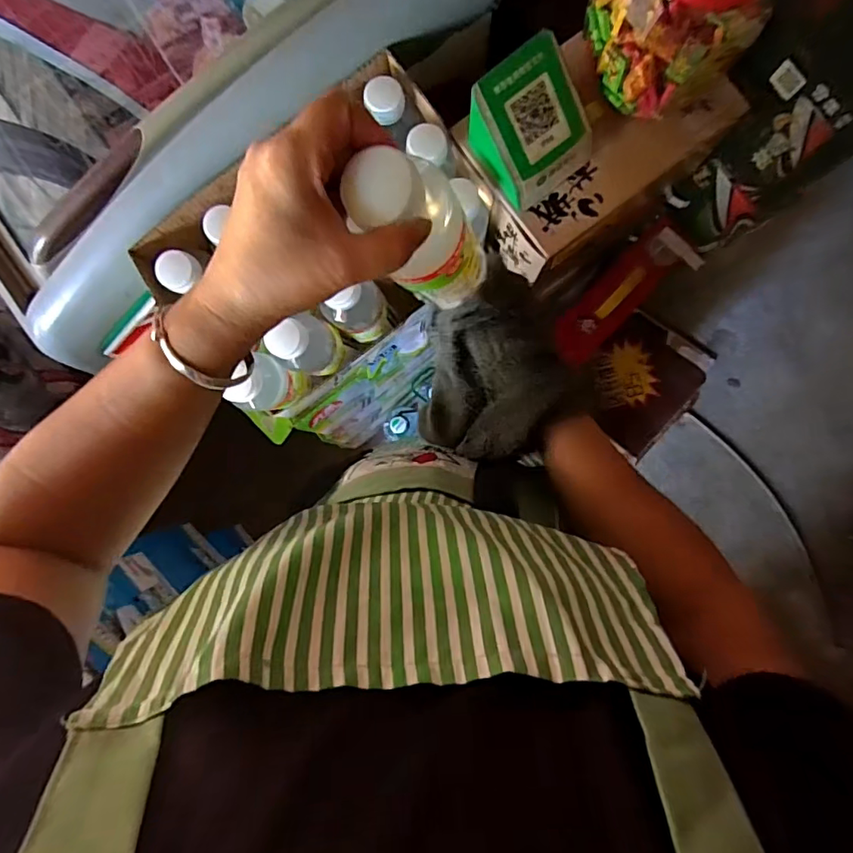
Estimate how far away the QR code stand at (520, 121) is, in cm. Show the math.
Edges: (475, 159), (573, 84)
Actual size: about 12.2 cm
Size in pixels = sqrt((573 - 475)^2 + (159 - 84)^2) = 123 px
Focal length: about 530 px
Depth = focal length * actual size / size in pixels = 530 * 12.2 / 123 = 52.6 cm
